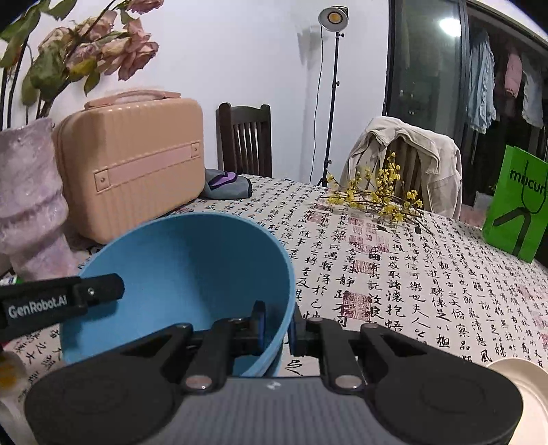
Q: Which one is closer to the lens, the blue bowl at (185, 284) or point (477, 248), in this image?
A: The blue bowl at (185, 284).
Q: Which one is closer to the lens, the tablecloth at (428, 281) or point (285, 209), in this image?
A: The tablecloth at (428, 281).
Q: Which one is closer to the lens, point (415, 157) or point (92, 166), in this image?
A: Point (92, 166).
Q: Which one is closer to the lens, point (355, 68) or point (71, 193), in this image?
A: Point (71, 193).
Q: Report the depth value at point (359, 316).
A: Roughly 0.298 meters.
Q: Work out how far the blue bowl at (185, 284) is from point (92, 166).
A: Roughly 0.278 meters.
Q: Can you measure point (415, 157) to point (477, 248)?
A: Roughly 0.807 meters.
